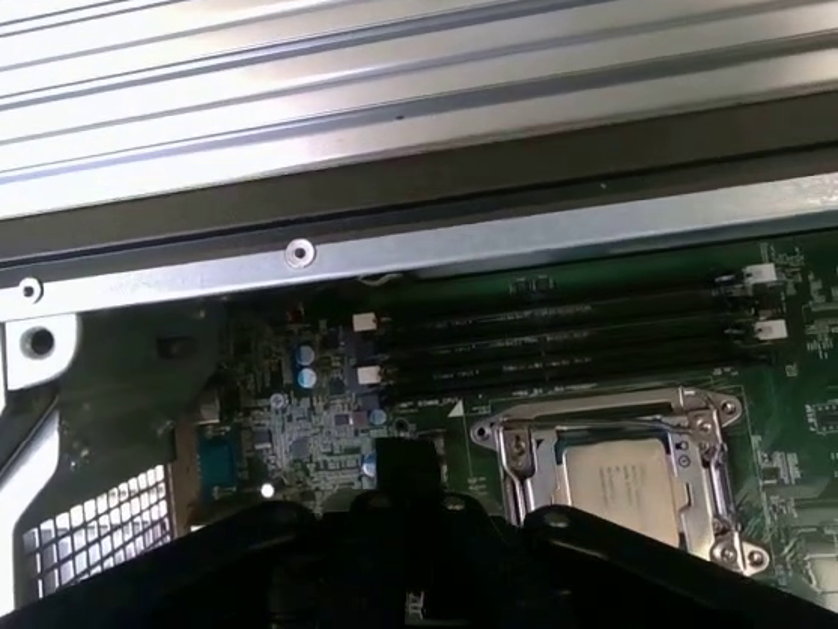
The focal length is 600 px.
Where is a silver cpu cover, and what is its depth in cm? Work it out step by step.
Position in the image: (635, 459)
Endpoints: (473, 427), (729, 482)
Size in the image = √((729 − 473)² + (482 − 427)²) = 262 px
Physical size ≈ 9.6 cm
Distance = focal length × physical size / size in the image = 600 × 9.6 / 262 = 22.0 cm
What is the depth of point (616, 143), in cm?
9.4
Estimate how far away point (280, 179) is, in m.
0.100
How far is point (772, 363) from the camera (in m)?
0.225
